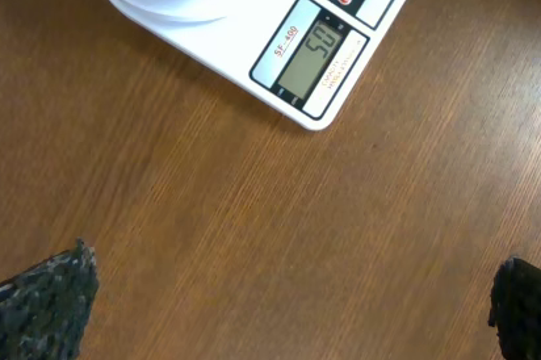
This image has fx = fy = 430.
Question: Is the scale at 284,26 sitting left or right of the fingertips? Tell me briefly.
Answer: Pretty sure it's left.

